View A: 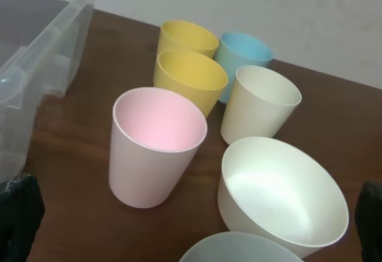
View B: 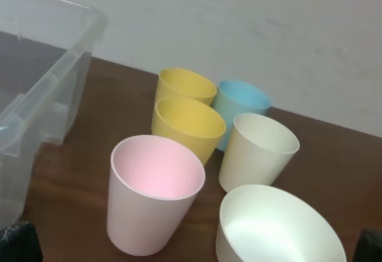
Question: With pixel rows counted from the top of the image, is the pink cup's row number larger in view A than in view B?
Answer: no

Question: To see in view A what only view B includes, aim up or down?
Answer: up

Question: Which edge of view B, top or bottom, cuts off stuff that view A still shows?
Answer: bottom

